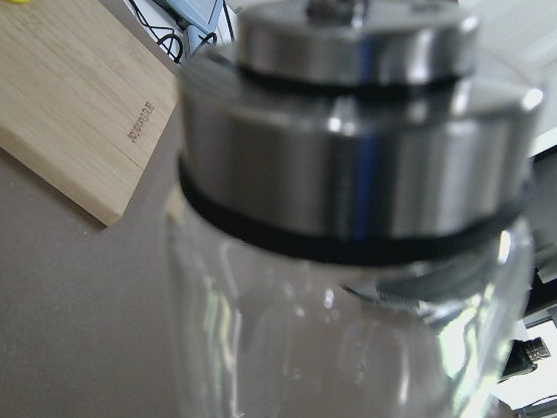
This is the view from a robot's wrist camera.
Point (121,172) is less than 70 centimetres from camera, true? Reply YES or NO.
YES
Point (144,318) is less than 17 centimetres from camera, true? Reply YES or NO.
NO
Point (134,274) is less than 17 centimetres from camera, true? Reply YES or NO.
NO
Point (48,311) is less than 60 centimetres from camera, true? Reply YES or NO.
YES
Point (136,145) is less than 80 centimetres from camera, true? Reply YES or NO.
YES
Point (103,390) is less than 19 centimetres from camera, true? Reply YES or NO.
NO
